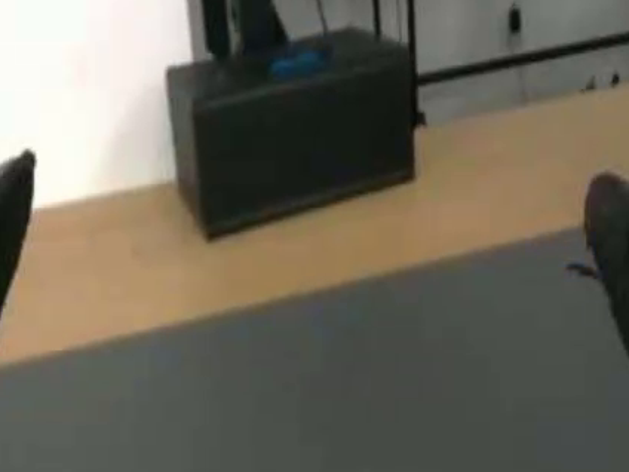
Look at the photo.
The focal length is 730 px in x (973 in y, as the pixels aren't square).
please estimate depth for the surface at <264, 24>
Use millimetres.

855 millimetres

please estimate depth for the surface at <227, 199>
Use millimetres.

598 millimetres

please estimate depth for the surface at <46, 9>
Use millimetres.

676 millimetres

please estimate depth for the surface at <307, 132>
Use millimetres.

610 millimetres

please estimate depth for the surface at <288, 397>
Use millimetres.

419 millimetres

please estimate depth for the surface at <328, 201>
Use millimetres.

631 millimetres

